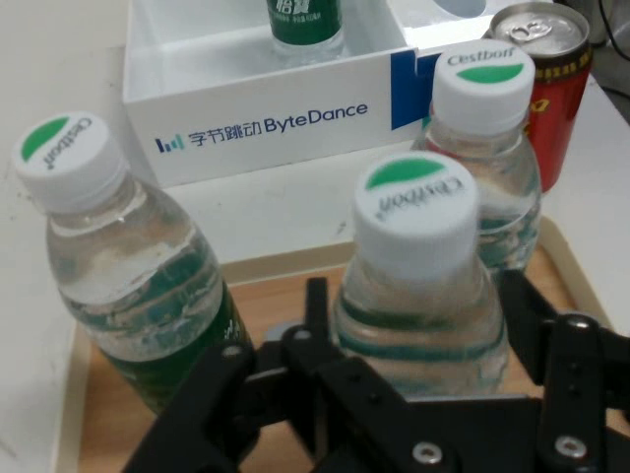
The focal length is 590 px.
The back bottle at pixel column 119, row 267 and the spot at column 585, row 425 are 5.9 in apart.
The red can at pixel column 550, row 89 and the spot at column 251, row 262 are 7.9 in apart.
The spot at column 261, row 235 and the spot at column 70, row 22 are 14.6 in apart.
